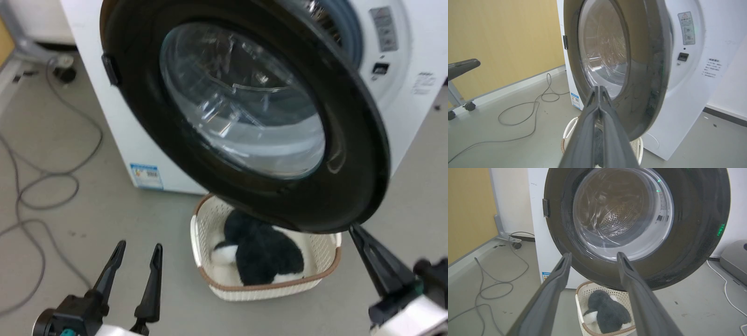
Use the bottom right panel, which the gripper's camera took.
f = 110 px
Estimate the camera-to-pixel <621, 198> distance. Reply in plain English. Estimated at 449 mm.
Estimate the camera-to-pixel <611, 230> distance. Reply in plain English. Estimated at 517 mm.
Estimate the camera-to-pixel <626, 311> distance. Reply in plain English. Estimated at 494 mm.
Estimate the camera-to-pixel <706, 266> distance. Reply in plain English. Estimated at 1129 mm.
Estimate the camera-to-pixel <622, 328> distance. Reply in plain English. Estimated at 436 mm.
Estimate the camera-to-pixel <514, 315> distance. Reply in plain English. Estimated at 520 mm.
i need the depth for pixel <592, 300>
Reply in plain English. 549 mm from the camera.
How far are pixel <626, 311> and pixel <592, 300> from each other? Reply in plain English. My estimate is 164 mm.
